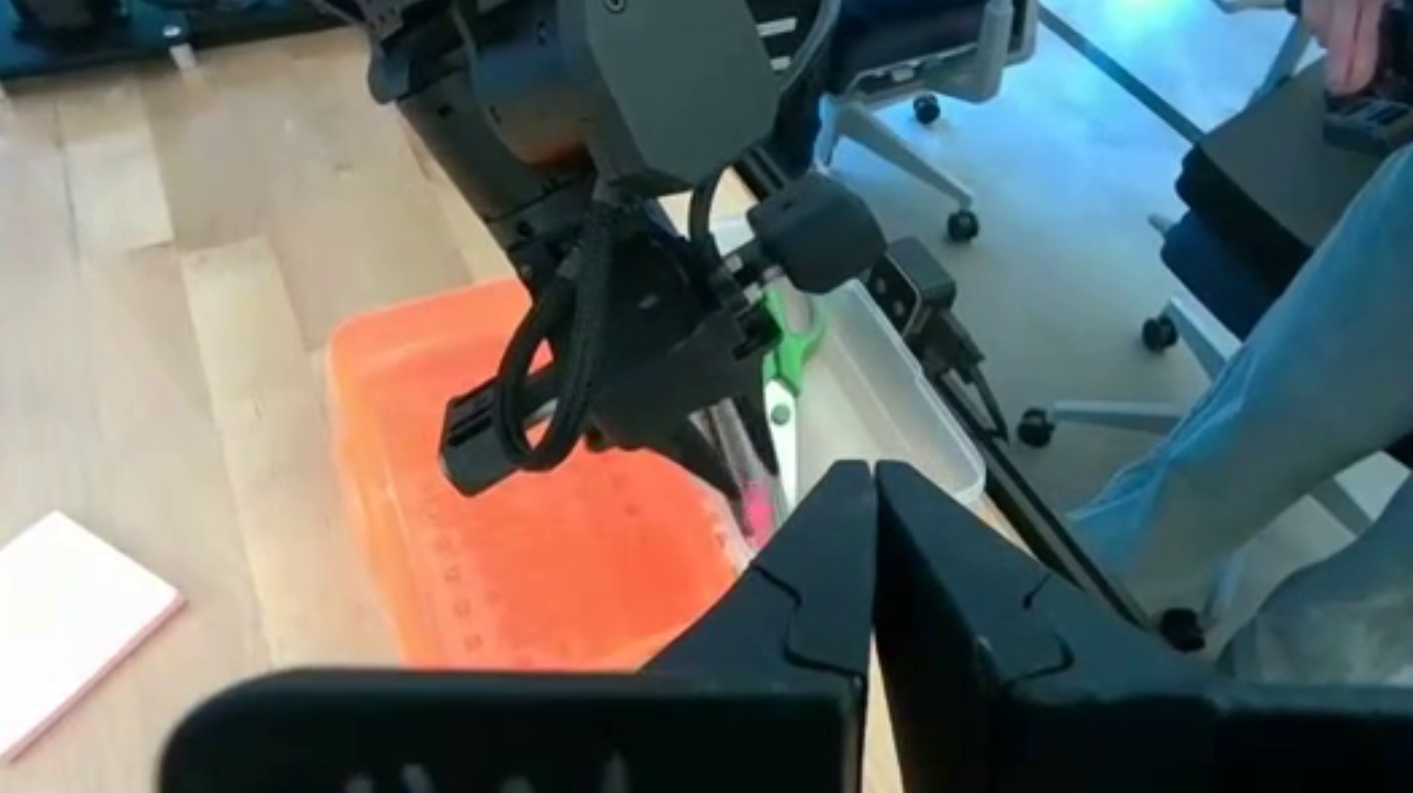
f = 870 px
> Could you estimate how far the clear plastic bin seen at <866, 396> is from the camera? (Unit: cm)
48.4 cm
